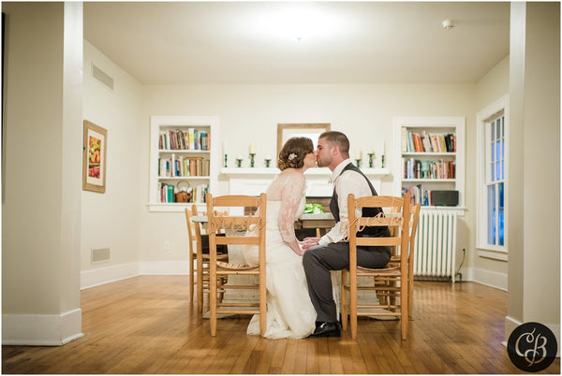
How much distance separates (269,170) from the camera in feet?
25.2

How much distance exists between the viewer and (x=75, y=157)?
3.32m

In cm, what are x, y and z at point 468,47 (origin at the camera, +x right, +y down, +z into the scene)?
(216, -162, 617)

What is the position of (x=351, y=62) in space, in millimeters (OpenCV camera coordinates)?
(903, -1608, 6836)

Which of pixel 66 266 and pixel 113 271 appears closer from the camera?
pixel 66 266

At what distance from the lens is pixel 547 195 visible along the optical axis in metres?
3.00

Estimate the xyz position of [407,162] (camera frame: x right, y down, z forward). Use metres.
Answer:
(1.84, -0.37, 7.78)

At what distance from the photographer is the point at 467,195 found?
25.3ft

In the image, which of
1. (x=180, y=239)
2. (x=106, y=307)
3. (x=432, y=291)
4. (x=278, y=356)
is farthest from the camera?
(x=180, y=239)

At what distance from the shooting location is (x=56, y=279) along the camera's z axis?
312 centimetres

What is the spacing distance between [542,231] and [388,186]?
190 inches

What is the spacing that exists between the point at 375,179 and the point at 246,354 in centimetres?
515

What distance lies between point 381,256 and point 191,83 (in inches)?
209

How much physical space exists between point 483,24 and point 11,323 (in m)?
4.95

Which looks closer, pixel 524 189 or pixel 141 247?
pixel 524 189

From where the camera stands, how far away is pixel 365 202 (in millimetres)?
3230

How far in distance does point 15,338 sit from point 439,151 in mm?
6234

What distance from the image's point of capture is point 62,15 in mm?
3180

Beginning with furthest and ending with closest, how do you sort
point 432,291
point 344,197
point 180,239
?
point 180,239 → point 432,291 → point 344,197

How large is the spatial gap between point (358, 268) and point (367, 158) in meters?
4.55

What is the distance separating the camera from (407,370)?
102 inches

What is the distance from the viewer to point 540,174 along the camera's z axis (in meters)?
3.01

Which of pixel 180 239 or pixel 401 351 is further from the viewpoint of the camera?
pixel 180 239
